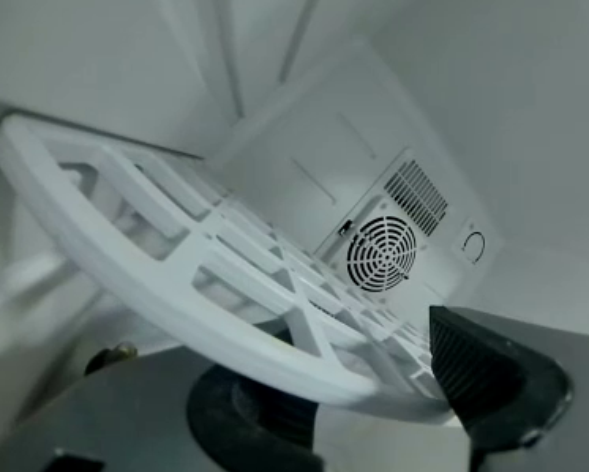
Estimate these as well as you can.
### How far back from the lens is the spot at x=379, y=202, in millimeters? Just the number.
211

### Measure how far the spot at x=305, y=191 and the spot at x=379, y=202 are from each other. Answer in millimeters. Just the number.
71

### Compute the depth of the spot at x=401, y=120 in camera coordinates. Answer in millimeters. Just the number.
191

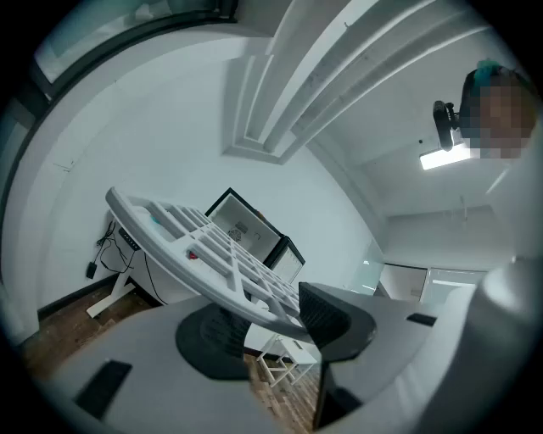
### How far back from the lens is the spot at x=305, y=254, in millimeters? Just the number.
1334

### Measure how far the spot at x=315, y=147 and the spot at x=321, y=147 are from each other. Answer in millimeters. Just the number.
185

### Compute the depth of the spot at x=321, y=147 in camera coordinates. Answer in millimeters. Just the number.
1772

